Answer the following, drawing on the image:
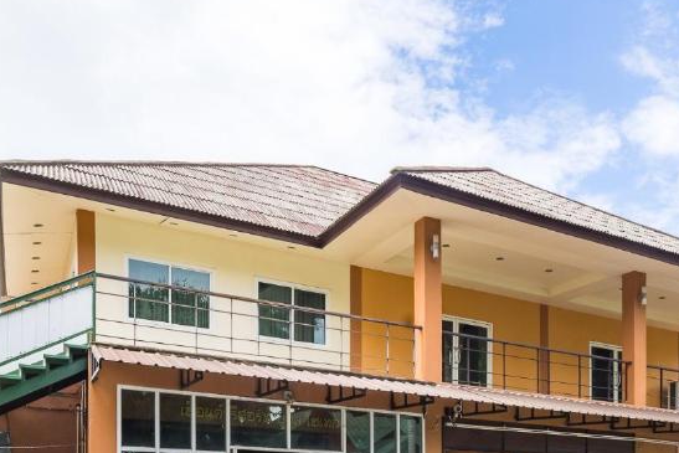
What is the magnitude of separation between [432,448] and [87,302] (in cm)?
583

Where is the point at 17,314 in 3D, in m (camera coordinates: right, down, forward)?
(-4.12, 1.14, 11.34)

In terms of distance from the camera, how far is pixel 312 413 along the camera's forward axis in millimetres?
13046

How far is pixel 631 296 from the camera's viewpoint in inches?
638

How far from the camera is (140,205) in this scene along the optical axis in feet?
43.0

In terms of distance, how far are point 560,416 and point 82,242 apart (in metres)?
8.63

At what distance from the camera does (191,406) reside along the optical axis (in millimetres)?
12099

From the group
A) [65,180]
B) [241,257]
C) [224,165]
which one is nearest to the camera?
[65,180]

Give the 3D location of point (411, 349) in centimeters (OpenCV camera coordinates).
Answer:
(135, 229, 1600)

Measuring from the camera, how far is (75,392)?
14175mm

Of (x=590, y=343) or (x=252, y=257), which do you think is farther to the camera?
(x=590, y=343)

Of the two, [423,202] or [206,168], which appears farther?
[206,168]

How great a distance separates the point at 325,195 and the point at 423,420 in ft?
18.6

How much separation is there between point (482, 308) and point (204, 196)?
20.4 feet

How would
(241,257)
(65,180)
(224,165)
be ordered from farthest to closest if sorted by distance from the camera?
1. (224,165)
2. (241,257)
3. (65,180)

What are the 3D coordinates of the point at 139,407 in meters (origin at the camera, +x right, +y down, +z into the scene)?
(-2.69, 2.45, 11.74)

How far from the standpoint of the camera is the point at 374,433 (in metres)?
13.4

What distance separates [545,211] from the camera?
1395cm

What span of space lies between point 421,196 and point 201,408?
441cm

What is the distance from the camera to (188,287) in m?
13.6

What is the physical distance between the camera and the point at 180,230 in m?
14.2

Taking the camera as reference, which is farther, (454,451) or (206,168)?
(206,168)

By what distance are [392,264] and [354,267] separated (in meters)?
0.72
